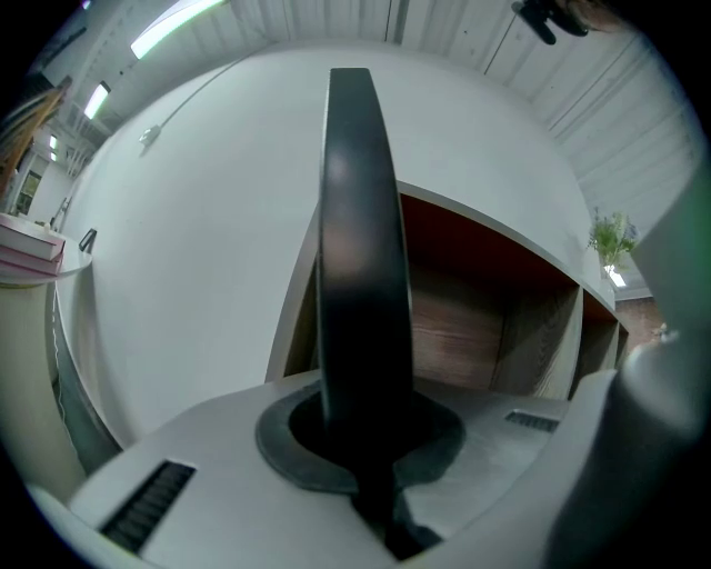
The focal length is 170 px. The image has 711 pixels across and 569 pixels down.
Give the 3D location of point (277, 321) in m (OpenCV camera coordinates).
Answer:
(-0.109, 0.053, 0.221)

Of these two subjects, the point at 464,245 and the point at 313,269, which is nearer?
the point at 313,269

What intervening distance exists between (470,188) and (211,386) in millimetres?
607

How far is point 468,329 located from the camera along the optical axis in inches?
9.09

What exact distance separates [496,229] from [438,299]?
0.472 feet

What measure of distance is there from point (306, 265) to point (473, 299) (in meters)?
0.263

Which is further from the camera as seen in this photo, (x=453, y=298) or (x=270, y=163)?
(x=270, y=163)

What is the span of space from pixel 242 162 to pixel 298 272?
1.193ft

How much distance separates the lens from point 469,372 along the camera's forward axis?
0.221 metres

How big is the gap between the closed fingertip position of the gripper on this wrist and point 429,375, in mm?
171

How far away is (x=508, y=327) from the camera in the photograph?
22.0 cm

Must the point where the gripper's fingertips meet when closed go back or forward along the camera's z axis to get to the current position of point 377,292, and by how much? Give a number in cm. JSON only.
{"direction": "back", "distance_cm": 5.4}

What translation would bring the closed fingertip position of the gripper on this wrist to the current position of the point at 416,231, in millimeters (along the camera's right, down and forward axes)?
(52, -105, 45)

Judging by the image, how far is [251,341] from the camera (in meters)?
0.216

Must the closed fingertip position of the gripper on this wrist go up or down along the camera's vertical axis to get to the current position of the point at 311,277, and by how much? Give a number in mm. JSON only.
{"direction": "up", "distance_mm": 58}

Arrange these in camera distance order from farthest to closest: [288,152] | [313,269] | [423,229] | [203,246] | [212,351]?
[288,152] > [203,246] > [212,351] > [423,229] > [313,269]

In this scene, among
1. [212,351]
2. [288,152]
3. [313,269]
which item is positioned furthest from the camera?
[288,152]

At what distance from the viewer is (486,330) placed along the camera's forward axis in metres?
0.231

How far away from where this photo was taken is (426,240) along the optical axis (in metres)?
0.166

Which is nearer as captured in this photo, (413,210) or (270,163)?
(413,210)

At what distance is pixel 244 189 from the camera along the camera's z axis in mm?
260

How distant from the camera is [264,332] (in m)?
0.218

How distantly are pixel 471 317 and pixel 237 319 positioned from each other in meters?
0.365

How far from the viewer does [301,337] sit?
0.402 ft

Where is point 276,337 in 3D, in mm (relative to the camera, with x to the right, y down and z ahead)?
(-49, 33, 96)

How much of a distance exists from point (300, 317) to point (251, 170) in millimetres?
343

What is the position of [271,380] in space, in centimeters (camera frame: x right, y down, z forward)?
(-5.2, 6.1, 9.1)
